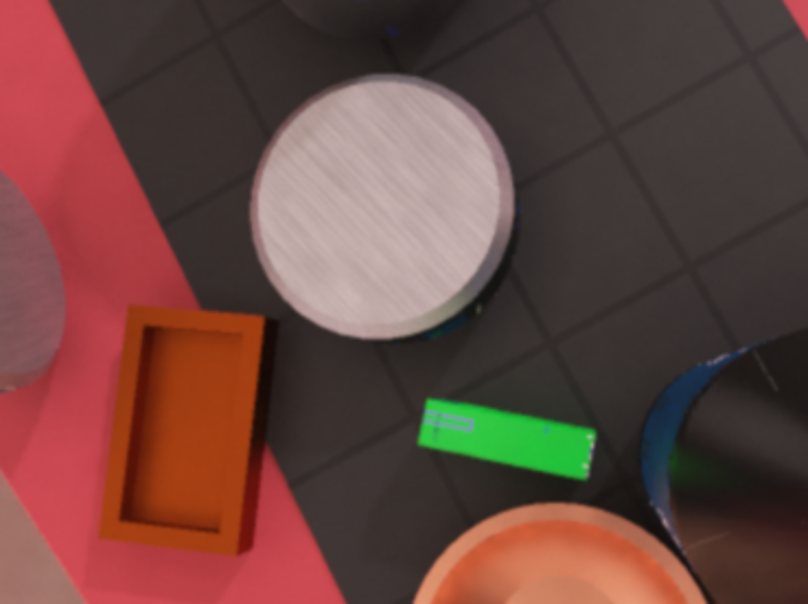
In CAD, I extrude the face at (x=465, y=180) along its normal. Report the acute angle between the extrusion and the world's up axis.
~0 deg
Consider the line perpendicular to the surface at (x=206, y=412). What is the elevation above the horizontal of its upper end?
~90 deg
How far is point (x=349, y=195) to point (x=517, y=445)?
~3.7 inches
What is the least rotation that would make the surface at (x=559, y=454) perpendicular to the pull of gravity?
~0 deg
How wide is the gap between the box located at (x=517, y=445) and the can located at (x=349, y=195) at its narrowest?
~0.8 inches
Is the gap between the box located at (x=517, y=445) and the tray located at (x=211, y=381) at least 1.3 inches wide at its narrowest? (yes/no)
yes
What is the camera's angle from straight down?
~14 deg
